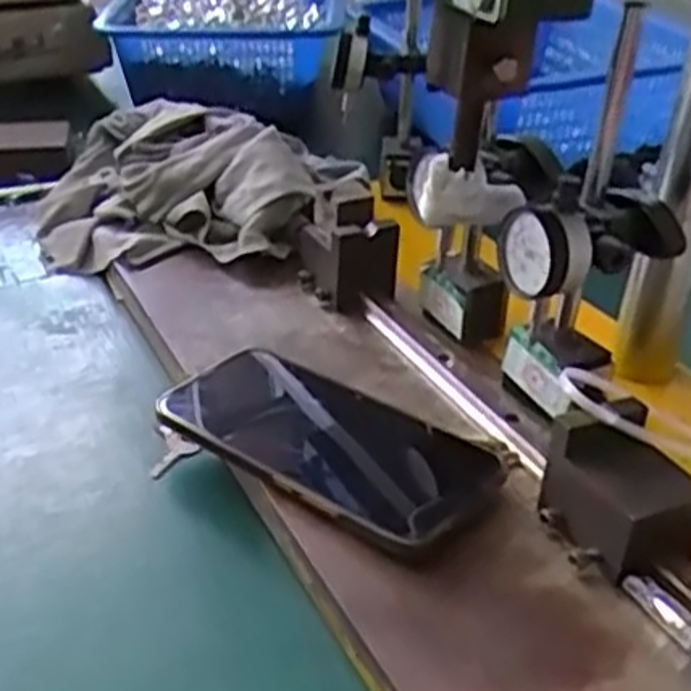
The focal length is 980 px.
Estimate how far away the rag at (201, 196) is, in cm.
68.1
